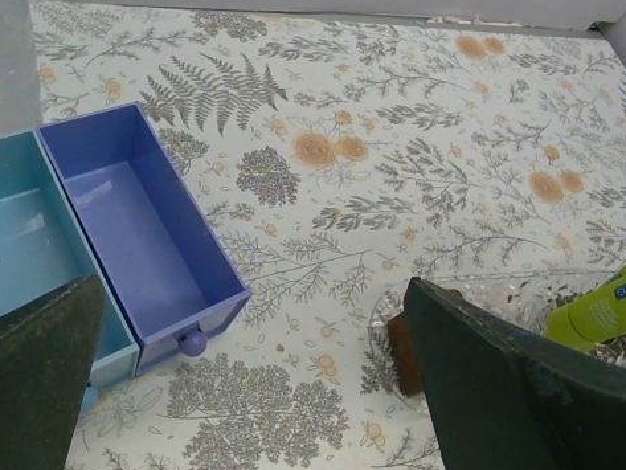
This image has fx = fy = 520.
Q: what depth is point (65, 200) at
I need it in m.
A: 0.312 m
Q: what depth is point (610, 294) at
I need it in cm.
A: 34.5 cm
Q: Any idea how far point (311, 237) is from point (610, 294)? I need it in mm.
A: 218 mm
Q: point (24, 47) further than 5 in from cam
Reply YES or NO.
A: YES
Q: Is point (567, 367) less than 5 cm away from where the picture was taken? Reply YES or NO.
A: NO
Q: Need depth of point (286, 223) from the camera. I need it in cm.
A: 44.6 cm
